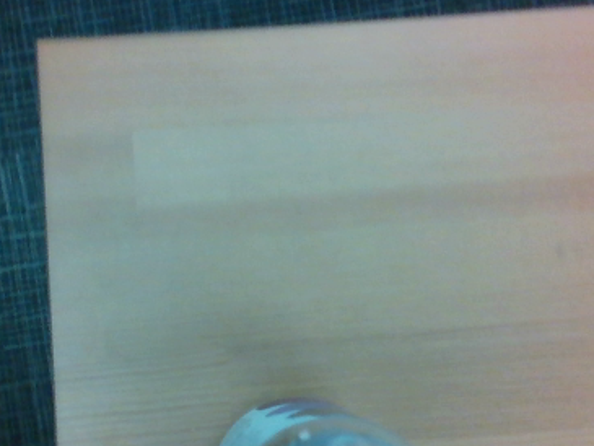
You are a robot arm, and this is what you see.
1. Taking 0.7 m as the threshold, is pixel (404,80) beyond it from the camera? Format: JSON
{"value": false}
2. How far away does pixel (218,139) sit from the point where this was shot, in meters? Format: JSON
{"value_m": 0.369}
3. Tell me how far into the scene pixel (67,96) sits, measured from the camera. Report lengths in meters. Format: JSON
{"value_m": 0.365}
